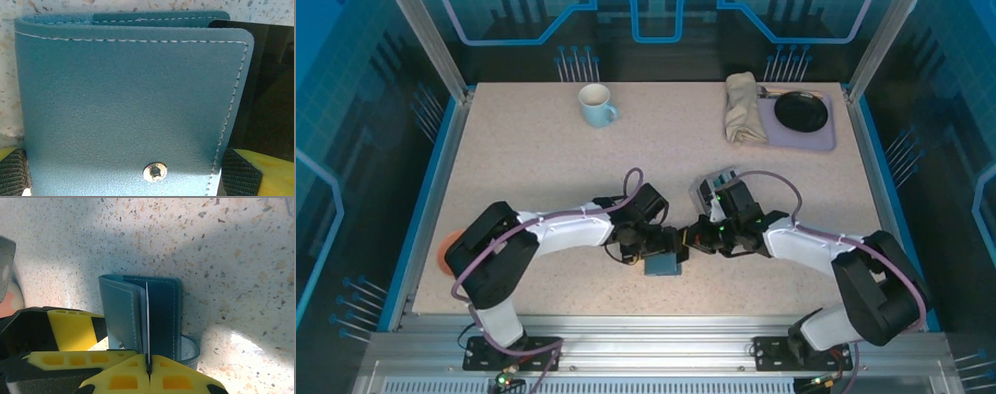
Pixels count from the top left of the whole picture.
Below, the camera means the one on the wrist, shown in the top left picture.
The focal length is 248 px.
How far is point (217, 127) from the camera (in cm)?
8.4
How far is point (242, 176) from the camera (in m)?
0.079
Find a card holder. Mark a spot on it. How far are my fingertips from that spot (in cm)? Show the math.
Where the fingertips would meet: at (123, 161), depth: about 9.3 cm
Card holder: at (127, 128), depth: about 8.0 cm
Ahead = object depth - fingertip depth = 8.0 - 9.3 = -1.3 cm
Right of the fingertips: about 0.1 cm
Down from the fingertips: about -1.6 cm
Straight-line distance = sqrt(ahead^2 + right^2 + down^2) = sqrt((-1.3)^2 + 0.1^2 + (-1.6)^2) = 2.1 cm
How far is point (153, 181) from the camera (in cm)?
9.0
